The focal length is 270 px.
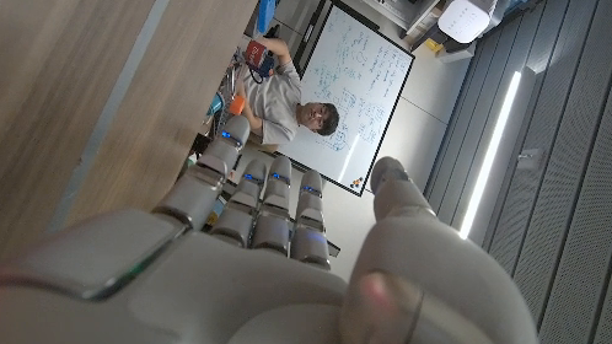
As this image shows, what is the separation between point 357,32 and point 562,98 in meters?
1.42

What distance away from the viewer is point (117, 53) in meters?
0.23

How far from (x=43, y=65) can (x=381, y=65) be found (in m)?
2.27

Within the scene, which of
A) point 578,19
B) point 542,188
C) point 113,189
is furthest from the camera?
point 578,19

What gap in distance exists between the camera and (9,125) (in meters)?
0.17

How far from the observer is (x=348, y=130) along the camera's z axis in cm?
208.5

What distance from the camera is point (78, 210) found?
0.851 ft

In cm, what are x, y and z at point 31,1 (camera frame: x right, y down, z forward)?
(-14.0, -8.0, 15.5)

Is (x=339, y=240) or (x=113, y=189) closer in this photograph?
(x=113, y=189)

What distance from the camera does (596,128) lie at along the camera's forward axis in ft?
4.21

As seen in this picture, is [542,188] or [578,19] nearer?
[542,188]

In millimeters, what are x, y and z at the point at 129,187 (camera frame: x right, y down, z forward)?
(-207, 18, 338)

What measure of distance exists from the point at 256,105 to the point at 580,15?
6.915ft

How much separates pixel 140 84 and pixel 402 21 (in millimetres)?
2608

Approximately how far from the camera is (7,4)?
14.5cm

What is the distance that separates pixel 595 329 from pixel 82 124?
1649mm

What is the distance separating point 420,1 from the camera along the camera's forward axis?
2260mm

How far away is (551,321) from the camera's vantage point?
1.14 m

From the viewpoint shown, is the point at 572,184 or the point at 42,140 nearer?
the point at 42,140

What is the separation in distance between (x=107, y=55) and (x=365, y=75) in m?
2.11

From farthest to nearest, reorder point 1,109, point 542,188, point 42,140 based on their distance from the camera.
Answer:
point 542,188
point 42,140
point 1,109

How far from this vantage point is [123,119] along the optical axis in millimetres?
270

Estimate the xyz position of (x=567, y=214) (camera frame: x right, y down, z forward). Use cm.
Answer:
(130.1, 19.5, 125.5)
